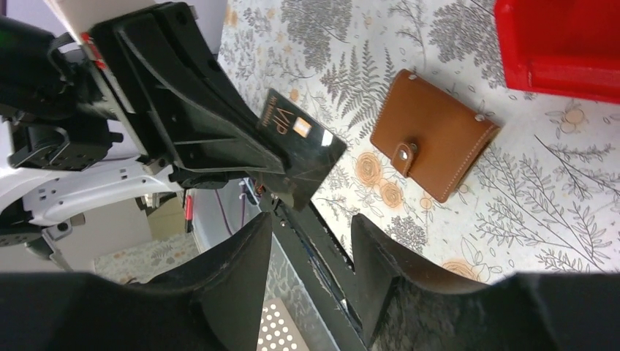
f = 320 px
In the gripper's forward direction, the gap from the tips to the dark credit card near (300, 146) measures 53 mm.
